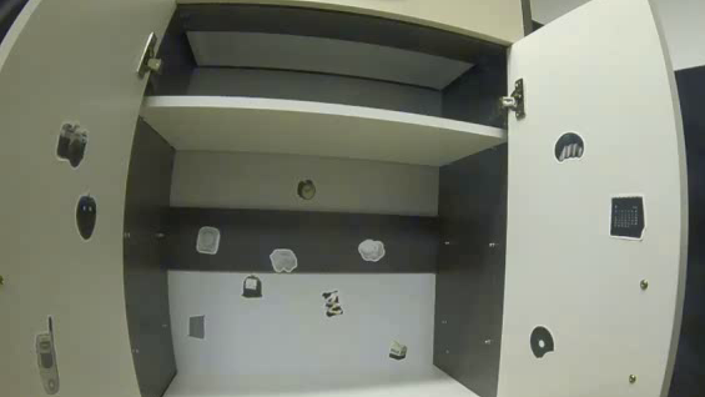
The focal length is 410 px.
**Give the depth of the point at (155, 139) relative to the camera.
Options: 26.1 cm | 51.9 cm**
51.9 cm

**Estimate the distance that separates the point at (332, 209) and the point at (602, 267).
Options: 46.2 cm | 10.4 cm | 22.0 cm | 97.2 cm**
46.2 cm

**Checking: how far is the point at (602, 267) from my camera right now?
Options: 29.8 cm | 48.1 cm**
29.8 cm

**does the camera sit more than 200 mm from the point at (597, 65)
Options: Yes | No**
Yes

